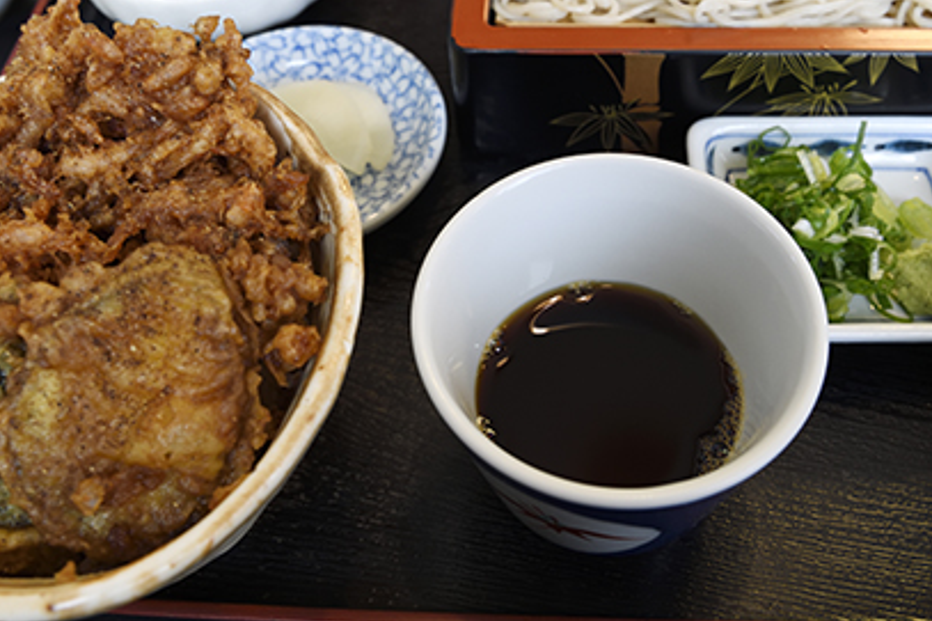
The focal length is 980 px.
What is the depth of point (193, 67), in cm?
19.5
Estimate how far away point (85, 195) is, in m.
0.190
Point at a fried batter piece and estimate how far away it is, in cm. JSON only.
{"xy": [127, 404], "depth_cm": 16.3}
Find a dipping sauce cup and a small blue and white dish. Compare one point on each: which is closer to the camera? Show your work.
Dipping sauce cup: at (628, 250), depth ≈ 20.6 cm
Small blue and white dish: at (903, 179), depth ≈ 26.2 cm
Comparison: 20.6 < 26.2
Closer to the camera: dipping sauce cup
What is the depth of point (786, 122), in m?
0.262
